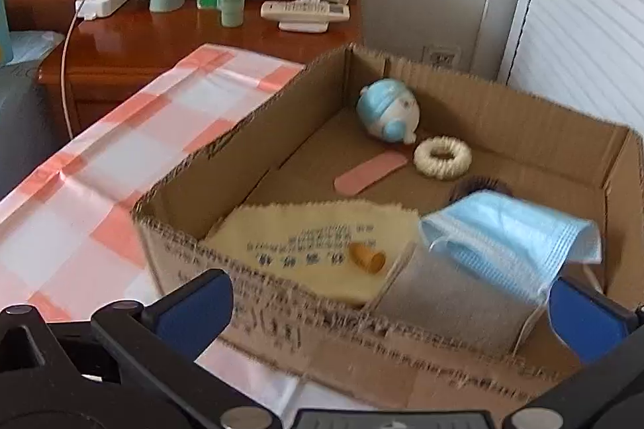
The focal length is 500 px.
The answer for where the yellow cloth @ (291, 245) is vertically in the image relative to the cream scrunchie is down.
Moving the yellow cloth @ (291, 245) over to the grey cloth @ (450, 292) requires a horizontal shift in the frame to the right.
To be horizontally centred in the photo, the cream scrunchie would need to move left.
Carrying the box @ (291, 338) to the cream scrunchie means a horizontal move to the right in the frame.
In this shot, the vertical image direction of the box @ (291, 338) with respect to the blue-white plush is down.
